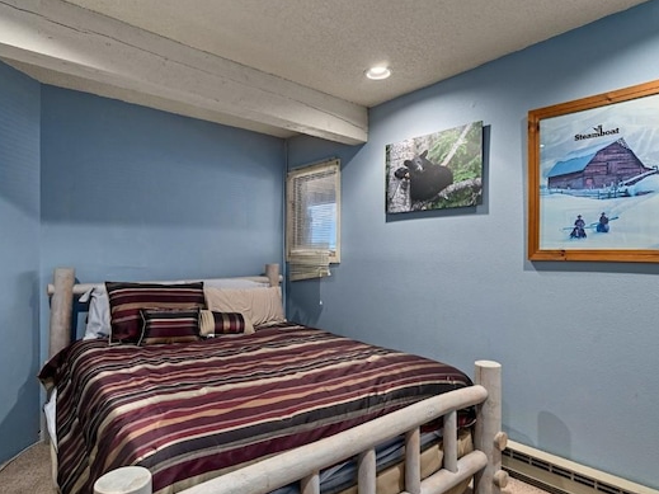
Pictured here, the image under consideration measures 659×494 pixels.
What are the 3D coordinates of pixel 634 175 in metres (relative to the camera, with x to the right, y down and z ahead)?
(1.45, -0.34, 1.83)

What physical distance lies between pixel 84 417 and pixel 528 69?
282cm

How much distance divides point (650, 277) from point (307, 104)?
228cm

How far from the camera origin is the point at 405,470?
148cm

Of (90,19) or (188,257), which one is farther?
(188,257)

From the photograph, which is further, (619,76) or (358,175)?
(358,175)

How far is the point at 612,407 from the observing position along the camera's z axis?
6.20 ft

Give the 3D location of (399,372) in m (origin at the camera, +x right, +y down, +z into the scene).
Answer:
(0.32, 0.57, 1.75)

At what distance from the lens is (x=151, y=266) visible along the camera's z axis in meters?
3.08

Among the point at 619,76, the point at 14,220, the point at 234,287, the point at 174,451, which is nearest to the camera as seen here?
the point at 174,451

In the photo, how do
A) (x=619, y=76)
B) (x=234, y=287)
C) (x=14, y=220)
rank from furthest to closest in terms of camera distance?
(x=234, y=287), (x=14, y=220), (x=619, y=76)

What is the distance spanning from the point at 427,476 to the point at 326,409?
1.89ft

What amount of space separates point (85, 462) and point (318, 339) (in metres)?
1.36

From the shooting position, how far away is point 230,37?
2.18m

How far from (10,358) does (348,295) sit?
7.64 feet

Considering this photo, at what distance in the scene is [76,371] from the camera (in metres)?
1.98

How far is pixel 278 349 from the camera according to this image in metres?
2.21

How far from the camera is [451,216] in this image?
8.56ft

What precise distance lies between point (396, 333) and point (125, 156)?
2.46 meters

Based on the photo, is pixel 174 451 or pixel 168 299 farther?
pixel 168 299

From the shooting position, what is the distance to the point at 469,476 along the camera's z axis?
1.67 meters

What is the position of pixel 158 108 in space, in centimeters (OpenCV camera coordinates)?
(-137, -110, 312)

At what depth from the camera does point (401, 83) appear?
2.73 metres
